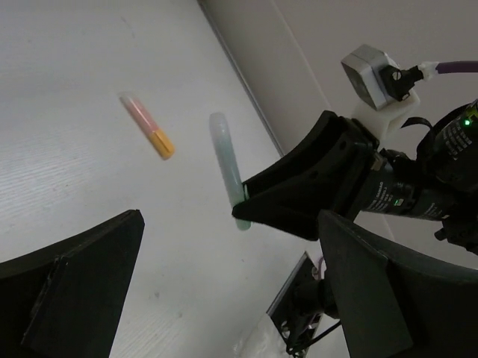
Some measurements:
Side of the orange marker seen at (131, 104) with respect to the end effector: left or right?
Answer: left
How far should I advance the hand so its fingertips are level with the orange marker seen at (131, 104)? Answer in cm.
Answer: about 30.1 cm
